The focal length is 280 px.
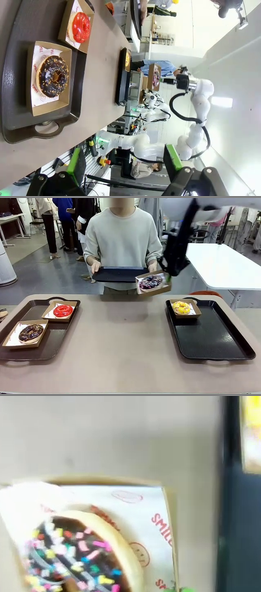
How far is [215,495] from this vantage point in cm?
36.3

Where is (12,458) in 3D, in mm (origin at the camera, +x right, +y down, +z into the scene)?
(-200, -63, 441)

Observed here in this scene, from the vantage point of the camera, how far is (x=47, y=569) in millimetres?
151

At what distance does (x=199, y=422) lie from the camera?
13.68 inches

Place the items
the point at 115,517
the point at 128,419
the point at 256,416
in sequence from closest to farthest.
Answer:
the point at 115,517
the point at 256,416
the point at 128,419

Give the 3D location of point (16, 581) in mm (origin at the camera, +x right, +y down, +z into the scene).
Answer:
(-233, 165, 506)

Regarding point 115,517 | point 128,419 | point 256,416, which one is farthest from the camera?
point 128,419

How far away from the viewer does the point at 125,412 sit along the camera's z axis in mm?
372

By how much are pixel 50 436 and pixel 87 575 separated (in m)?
0.32

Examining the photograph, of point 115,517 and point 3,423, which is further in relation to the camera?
point 3,423

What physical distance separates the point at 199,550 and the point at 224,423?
0.18 metres

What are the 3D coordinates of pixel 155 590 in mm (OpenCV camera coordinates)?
(13, 51, 142)

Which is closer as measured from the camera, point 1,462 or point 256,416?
point 256,416

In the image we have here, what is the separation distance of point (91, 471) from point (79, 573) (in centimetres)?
27.6

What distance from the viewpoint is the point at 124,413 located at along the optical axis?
0.37 metres

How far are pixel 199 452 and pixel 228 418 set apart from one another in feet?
0.20

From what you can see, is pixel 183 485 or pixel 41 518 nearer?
pixel 41 518

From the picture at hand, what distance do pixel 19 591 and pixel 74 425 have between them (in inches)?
13.50

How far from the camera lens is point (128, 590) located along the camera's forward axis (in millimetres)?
137

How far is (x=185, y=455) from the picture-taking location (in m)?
0.36

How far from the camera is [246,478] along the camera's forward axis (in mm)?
352

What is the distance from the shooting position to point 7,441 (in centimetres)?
43.7
